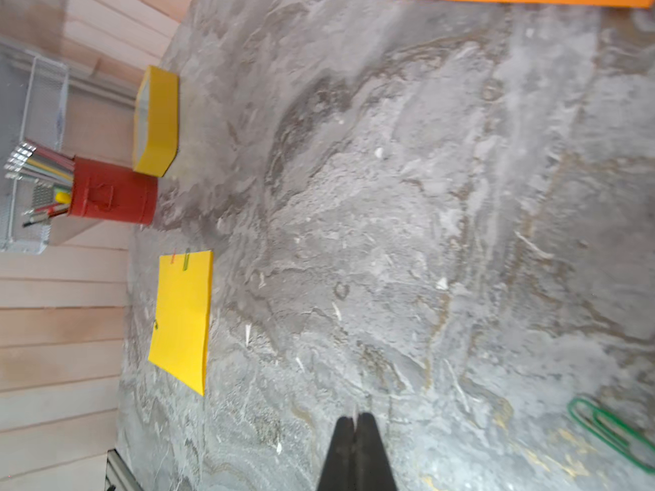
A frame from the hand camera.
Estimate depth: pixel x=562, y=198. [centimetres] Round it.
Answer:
Approx. 13 cm
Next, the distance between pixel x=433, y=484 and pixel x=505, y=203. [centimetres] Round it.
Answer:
Approx. 13 cm
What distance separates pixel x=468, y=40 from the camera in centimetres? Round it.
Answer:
Approx. 17 cm
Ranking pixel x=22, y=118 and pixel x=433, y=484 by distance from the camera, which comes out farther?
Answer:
Pixel x=22, y=118
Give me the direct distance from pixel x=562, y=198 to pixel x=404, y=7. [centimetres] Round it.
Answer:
Approx. 15 cm
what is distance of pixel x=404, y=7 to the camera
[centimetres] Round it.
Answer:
Approx. 20 cm
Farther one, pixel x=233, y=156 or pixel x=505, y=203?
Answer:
Pixel x=233, y=156
